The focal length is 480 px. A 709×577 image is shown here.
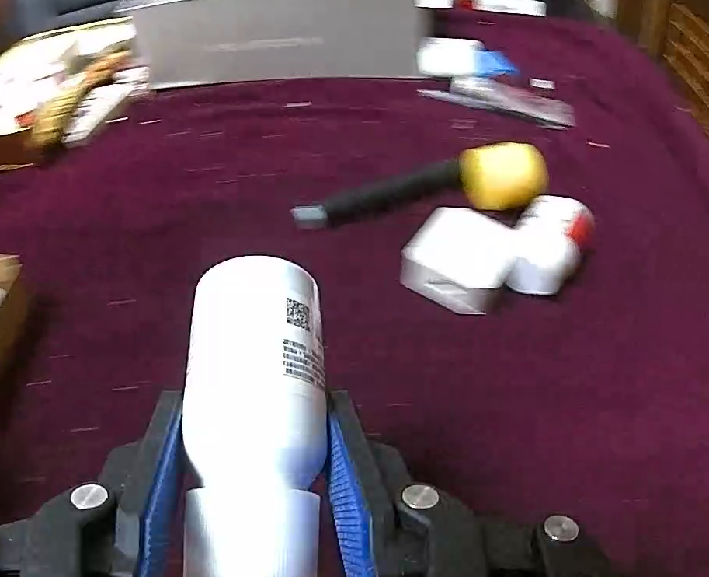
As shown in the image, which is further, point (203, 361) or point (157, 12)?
point (157, 12)

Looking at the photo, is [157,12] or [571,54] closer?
[157,12]

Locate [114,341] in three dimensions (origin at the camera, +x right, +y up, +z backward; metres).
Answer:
(-0.136, -0.031, -0.247)

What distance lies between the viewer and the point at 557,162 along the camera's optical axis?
347 millimetres

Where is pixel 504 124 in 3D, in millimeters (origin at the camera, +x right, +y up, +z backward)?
(133, 137, -380)

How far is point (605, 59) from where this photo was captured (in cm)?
46.4

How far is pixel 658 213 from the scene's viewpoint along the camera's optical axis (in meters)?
0.310

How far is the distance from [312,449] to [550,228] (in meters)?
0.219

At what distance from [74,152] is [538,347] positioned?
0.414 m

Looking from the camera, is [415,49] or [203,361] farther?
[415,49]

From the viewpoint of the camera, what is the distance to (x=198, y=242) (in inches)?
11.71

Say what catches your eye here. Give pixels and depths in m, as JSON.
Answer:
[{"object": "yellow-headed black stick", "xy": [431, 185], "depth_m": 0.316}, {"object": "red-labelled white bottle", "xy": [555, 243], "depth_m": 0.255}, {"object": "white charger", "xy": [458, 263], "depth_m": 0.252}, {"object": "long grey box", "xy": [283, 26], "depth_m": 0.384}, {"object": "maroon tablecloth", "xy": [625, 399], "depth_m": 0.222}]

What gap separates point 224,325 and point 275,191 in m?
0.234

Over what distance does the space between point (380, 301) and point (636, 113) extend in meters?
0.349

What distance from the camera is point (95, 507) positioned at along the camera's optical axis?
65 millimetres

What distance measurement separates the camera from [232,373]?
100mm

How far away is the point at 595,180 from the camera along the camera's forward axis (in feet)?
1.091

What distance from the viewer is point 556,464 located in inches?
8.00
